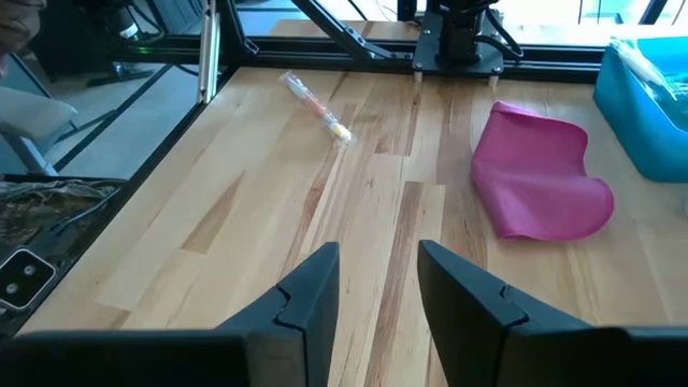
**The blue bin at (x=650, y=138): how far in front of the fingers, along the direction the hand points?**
25.0 centimetres

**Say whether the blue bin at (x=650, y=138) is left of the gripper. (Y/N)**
N

